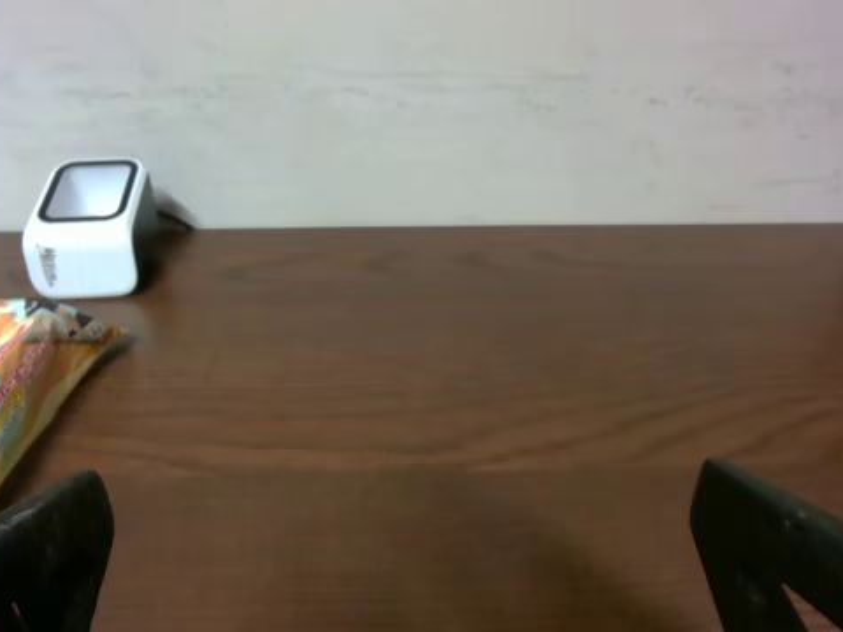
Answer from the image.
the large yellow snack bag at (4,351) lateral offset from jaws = Left by 9 inches
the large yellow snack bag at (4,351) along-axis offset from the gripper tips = 8 inches
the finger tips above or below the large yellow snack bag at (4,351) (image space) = Below
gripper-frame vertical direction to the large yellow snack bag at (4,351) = Down
